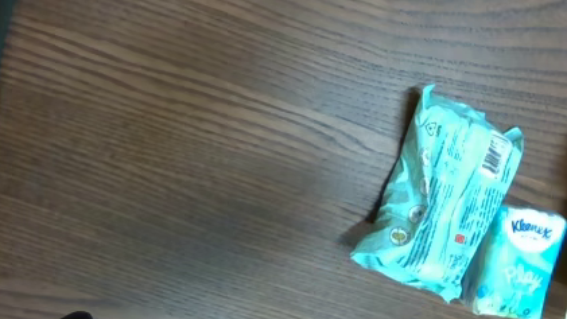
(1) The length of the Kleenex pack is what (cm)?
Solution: 7.1
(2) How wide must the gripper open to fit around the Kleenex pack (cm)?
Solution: 5.1
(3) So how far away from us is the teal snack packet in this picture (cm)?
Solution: 27.3
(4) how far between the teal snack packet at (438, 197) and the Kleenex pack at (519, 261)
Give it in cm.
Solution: 6.3
